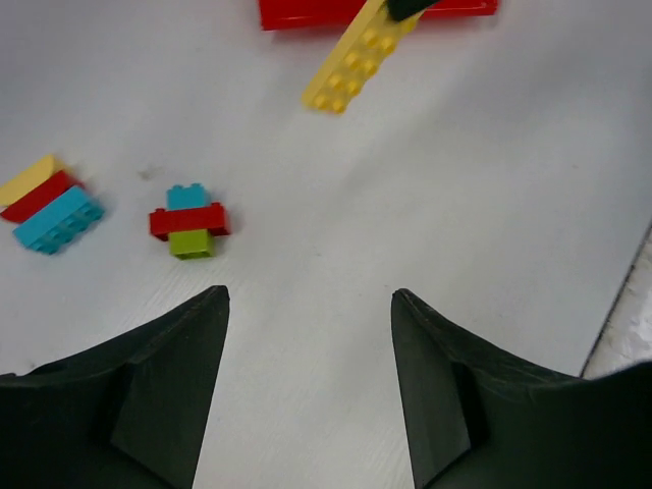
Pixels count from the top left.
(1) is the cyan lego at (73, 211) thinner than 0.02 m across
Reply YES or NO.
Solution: NO
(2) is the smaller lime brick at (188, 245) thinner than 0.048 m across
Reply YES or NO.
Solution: YES
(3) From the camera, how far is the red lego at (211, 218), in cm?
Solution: 33.6 cm
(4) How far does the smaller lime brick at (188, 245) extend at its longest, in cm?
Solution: 3.4 cm
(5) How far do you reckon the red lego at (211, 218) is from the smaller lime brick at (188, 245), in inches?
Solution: 1.1 in
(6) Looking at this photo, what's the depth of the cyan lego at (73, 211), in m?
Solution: 0.330 m
